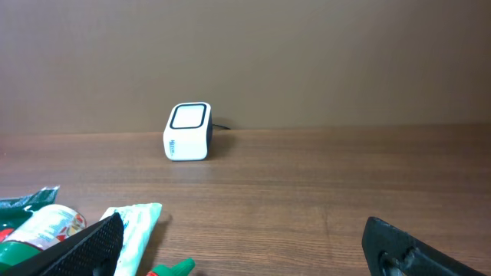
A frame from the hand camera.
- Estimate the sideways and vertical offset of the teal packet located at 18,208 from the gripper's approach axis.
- The sideways and vertical offset from the gripper's axis to the teal packet located at 18,208 is 34.2 centimeters to the left and 18.1 centimeters down.
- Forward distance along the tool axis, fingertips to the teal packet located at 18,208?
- Along the tool axis, the teal packet located at 18,208 sits beyond the tool tip by 22.0 centimeters.
